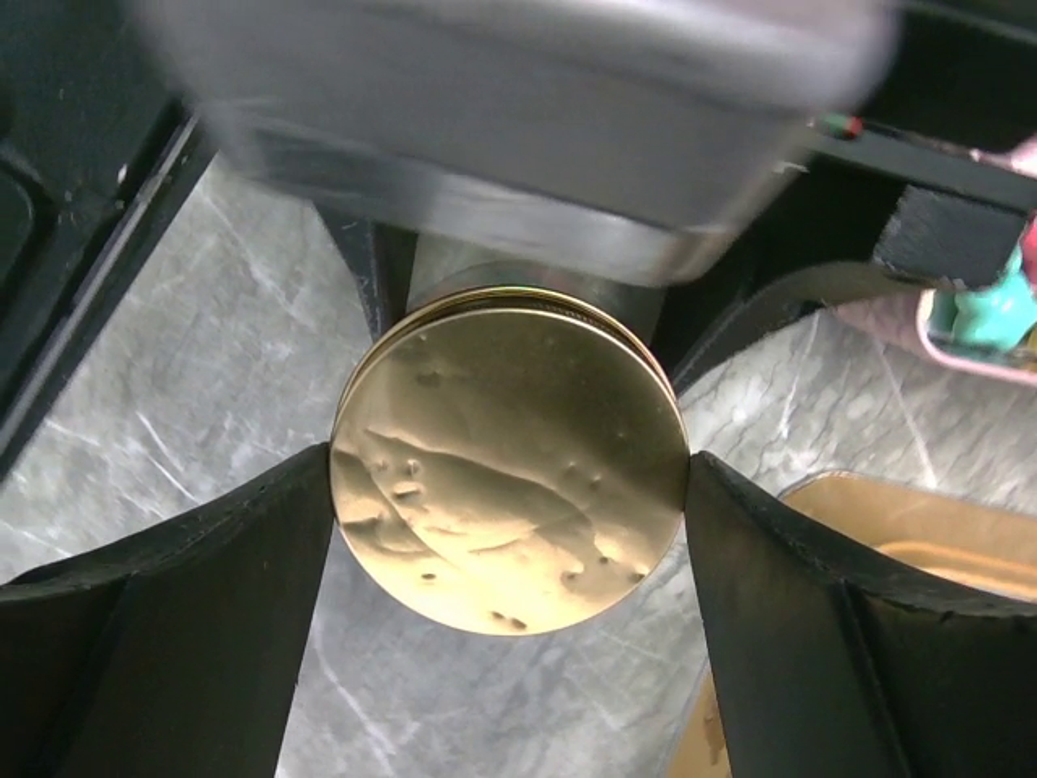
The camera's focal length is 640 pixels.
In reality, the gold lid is 7.8 cm wide.
